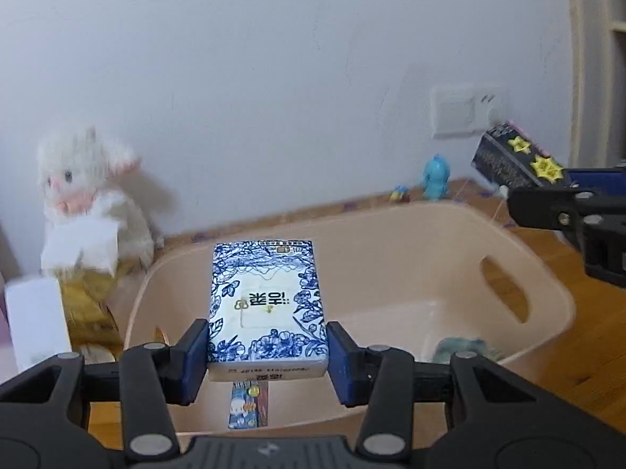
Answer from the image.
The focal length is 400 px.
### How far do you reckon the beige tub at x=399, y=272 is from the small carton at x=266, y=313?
Between the beige tub at x=399, y=272 and the small carton at x=266, y=313, the distance is 11.0 inches.

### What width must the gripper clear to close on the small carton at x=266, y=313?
From the image, the width of the small carton at x=266, y=313 is estimated at 1.6 inches.

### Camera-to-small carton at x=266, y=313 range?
The camera depth at the small carton at x=266, y=313 is 5.5 inches.

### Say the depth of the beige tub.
The range from the camera to the beige tub is 15.2 inches.

